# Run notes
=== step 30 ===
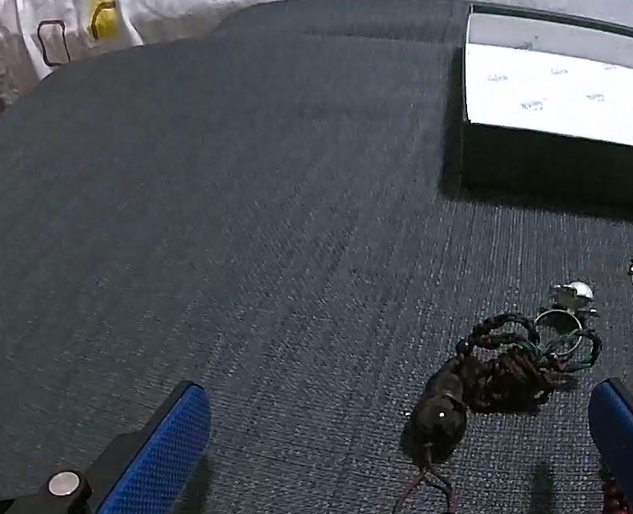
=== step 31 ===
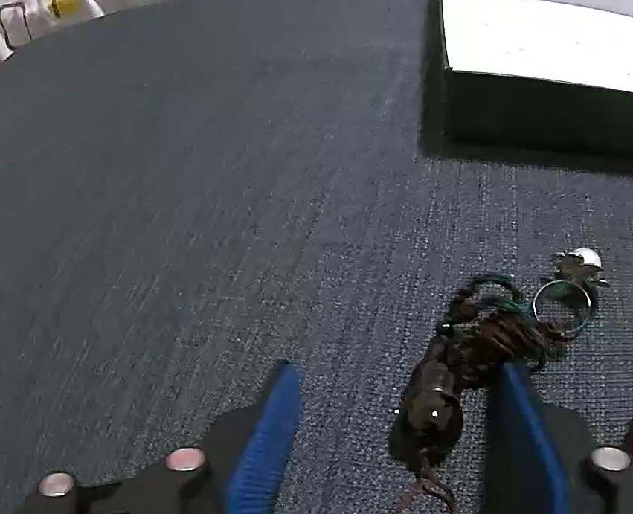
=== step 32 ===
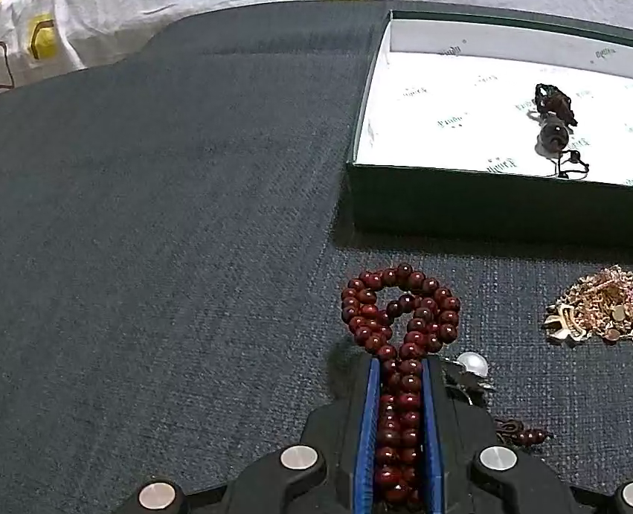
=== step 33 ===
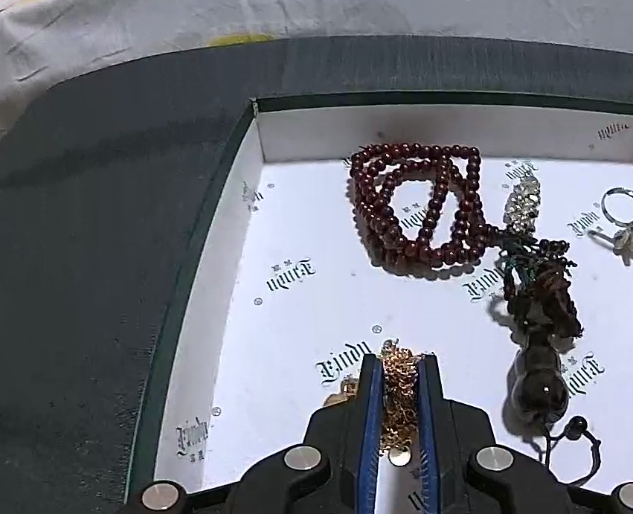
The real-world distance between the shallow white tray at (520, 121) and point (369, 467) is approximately 17 cm.
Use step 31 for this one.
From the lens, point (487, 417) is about 11 cm away.
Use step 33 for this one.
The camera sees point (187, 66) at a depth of 35 cm.
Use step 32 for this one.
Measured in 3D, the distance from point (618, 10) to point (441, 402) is 57 cm.
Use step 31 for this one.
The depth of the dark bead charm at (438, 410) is 11 cm.
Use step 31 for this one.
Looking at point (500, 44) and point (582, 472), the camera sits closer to point (582, 472).
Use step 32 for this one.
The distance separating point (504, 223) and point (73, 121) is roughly 32 cm.
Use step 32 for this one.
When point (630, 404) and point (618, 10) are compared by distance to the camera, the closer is point (630, 404).
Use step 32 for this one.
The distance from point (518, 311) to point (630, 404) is 6 cm.
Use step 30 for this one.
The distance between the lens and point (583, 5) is 44 cm.
